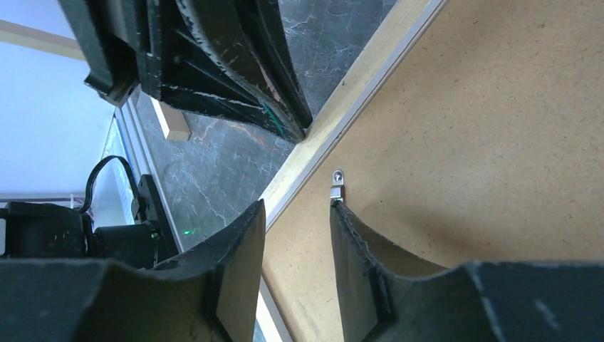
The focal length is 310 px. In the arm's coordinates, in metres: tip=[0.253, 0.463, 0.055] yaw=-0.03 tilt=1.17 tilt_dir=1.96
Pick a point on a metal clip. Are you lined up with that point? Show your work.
Metal clip: pixel (336, 192)
Spot straight below the gripper: (338, 206)
Offset right in the picture ≈ 0.001 m
Offset up in the picture ≈ 0.007 m
Picture right, in the arm's axes = (cos(yaw), sin(yaw)) = (cos(-0.03), sin(-0.03)) = (1.000, -0.030)
Picture up, in the arm's axes = (-sin(yaw), cos(yaw)) = (0.030, 1.000)
Move = offset right * picture right + offset up * picture up = 0.001 * (1.000, -0.030) + 0.007 * (0.030, 1.000) = (0.001, 0.007) m
Target = tip + move = (0.253, 0.463) + (0.001, 0.007) = (0.254, 0.470) m
Length of the move = sqrt(0.001^2 + 0.007^2) = 0.007 m
Lined up (within 0.02 m)? 0.007 < 0.02, so yes
